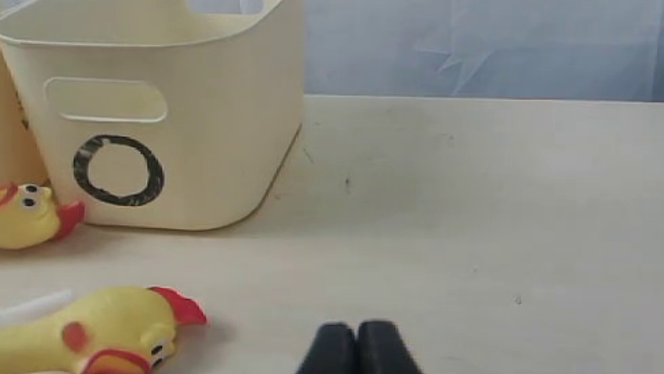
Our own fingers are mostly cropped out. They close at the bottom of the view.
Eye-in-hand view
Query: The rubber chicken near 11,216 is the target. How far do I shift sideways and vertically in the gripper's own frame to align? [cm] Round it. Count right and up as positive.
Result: [-22, -10]
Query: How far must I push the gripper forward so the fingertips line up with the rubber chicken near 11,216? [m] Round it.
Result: 0.31
